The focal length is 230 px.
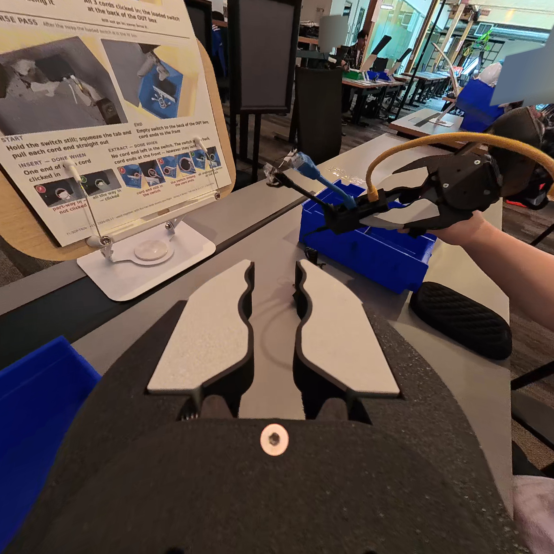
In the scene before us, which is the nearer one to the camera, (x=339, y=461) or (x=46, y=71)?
(x=339, y=461)

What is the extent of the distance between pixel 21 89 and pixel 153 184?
141mm

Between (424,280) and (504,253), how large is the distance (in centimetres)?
22.9

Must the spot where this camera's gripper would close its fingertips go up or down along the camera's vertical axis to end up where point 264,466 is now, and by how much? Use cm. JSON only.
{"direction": "down", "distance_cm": 4.5}

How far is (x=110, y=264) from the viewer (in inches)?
17.57

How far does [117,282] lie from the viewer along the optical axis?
1.376ft

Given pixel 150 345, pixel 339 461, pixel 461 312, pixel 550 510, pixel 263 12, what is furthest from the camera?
pixel 263 12

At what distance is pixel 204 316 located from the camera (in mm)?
87

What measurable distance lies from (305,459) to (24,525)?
2.02 inches

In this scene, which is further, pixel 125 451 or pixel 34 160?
pixel 34 160

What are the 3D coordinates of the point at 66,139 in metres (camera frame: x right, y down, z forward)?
(-0.236, -0.154, 0.261)

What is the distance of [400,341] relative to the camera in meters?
0.079

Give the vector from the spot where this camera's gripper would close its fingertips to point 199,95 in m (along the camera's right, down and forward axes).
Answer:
(-0.121, -0.278, 0.221)

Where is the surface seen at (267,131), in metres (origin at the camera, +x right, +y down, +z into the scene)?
(-0.142, -2.264, 3.622)

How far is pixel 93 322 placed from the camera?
36.5cm

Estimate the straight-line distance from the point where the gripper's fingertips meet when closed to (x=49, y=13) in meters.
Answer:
0.353

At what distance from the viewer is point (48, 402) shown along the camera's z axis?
255 mm

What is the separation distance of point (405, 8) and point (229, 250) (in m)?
7.455

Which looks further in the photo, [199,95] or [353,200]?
[199,95]

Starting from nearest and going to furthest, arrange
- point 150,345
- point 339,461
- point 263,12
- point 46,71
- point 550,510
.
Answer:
point 339,461
point 150,345
point 46,71
point 550,510
point 263,12

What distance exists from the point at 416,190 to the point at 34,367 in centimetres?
47.6

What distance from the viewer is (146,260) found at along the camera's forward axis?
0.461 metres

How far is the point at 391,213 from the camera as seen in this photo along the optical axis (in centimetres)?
30.4

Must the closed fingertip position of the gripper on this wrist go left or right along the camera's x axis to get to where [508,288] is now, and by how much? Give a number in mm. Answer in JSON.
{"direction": "right", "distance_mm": 354}

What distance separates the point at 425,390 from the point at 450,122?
103.54 inches

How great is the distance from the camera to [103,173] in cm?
29.3

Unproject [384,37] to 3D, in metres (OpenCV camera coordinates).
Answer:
(1.609, -3.587, 3.488)
